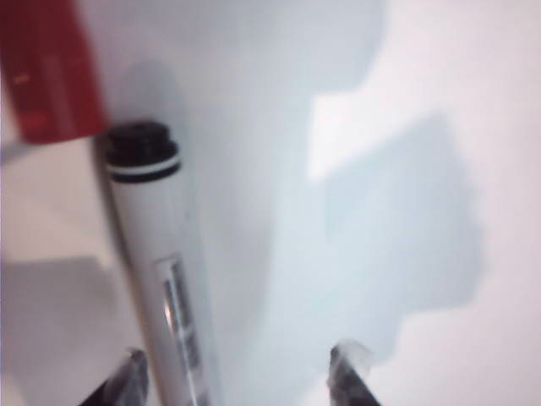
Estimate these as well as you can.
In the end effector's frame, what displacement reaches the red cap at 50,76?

1.3 inches left, 2.5 inches up and 0.5 inches forward

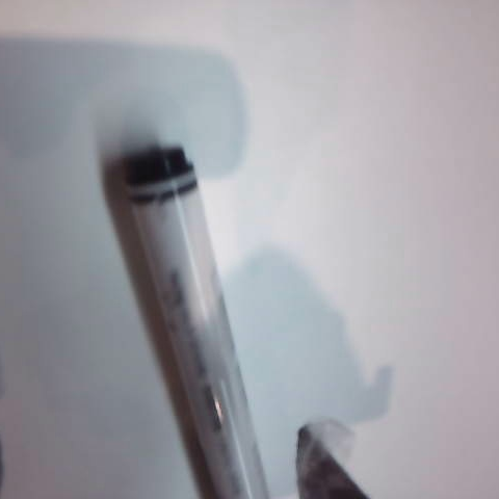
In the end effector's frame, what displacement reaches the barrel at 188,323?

0.3 inches right, 0.2 inches up and 1.0 inches forward

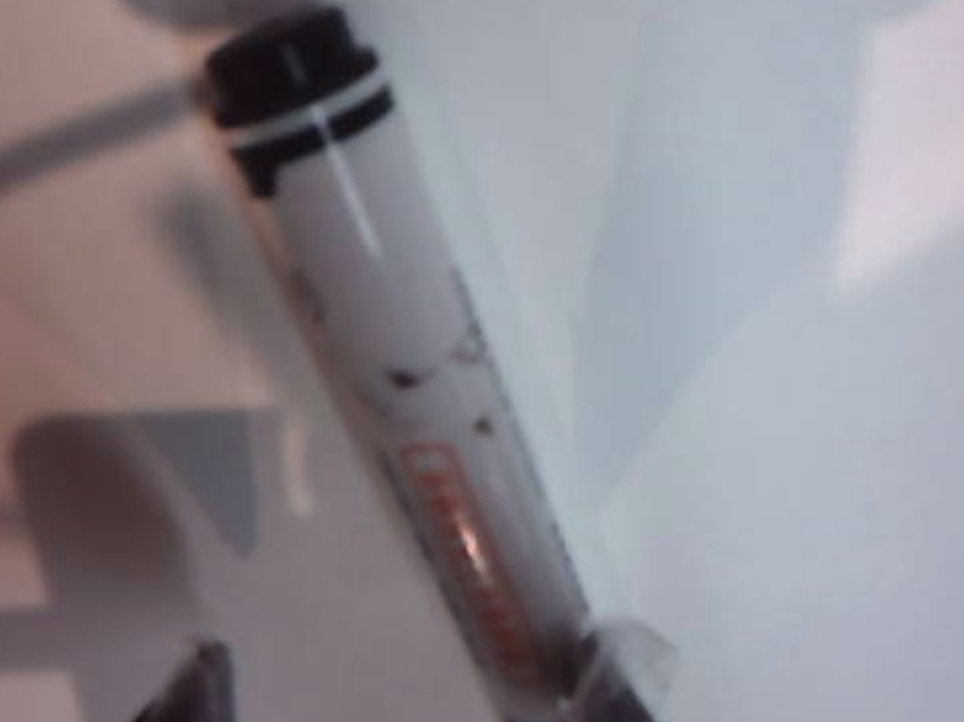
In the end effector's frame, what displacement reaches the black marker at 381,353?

0.1 inches left, 1.1 inches up and 0.5 inches forward

